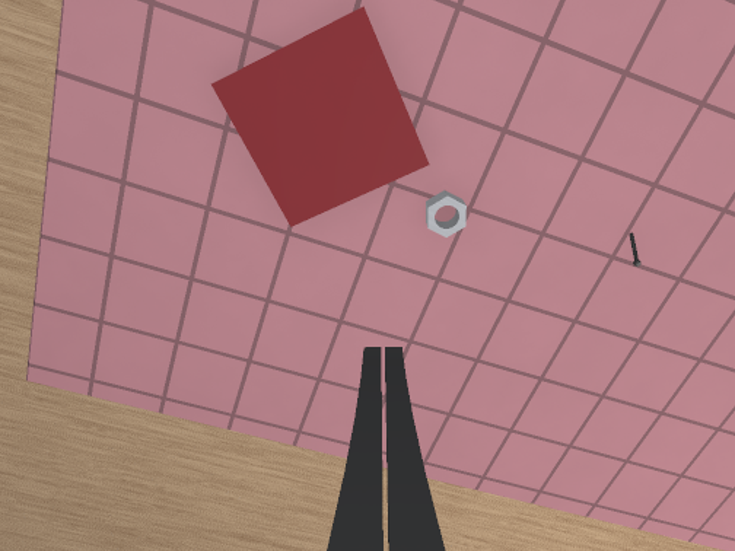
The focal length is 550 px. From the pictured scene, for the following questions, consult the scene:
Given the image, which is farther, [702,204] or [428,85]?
[702,204]

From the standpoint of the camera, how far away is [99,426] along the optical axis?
153.4cm

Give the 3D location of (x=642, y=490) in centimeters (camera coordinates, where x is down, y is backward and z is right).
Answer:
(19.7, -50.0, 25.2)

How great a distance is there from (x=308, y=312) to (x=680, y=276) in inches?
10.96

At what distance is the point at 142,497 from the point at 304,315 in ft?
5.050

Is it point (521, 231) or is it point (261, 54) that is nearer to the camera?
point (261, 54)

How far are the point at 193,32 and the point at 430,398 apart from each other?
1.040ft

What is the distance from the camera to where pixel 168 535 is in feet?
5.681

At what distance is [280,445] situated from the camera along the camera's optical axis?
157.8cm

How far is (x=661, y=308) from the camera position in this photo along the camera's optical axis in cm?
41.6

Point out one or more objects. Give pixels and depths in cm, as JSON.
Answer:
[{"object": "nut", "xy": [451, 223], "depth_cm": 37.5}, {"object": "bolt", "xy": [635, 251], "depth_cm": 39.1}, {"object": "tile", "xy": [323, 118], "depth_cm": 34.1}]

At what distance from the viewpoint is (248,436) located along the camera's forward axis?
1561 mm

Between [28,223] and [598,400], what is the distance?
1.295 m

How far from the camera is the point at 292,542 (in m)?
1.758

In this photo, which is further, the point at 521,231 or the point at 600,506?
the point at 600,506

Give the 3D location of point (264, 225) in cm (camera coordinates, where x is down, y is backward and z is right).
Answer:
(-3.5, -38.0, -7.2)

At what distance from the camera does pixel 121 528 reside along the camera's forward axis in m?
1.713

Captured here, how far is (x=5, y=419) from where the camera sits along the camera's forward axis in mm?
1516
